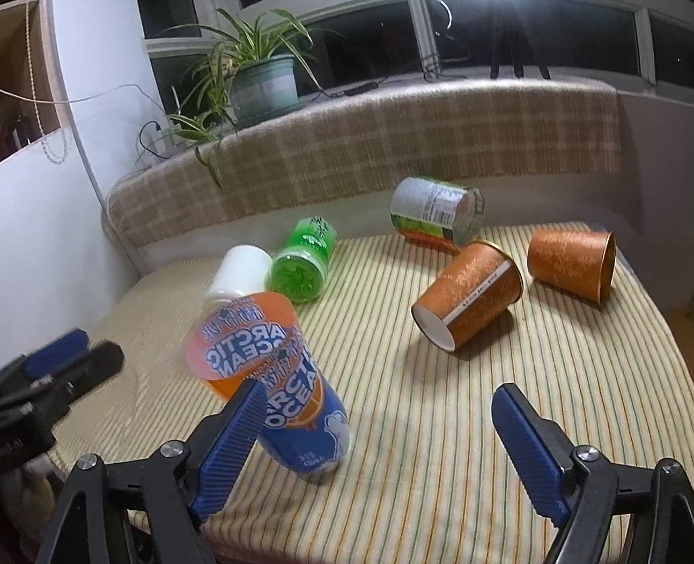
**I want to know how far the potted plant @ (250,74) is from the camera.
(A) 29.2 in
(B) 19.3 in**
B

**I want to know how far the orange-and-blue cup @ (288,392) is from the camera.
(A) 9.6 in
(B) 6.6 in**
B

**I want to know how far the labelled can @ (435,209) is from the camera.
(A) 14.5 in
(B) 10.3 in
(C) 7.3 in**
A

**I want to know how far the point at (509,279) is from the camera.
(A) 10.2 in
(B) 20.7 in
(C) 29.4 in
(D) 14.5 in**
A

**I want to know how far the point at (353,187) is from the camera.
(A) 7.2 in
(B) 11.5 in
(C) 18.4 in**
C

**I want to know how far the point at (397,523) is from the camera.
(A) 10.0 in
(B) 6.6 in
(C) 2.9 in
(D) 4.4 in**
B

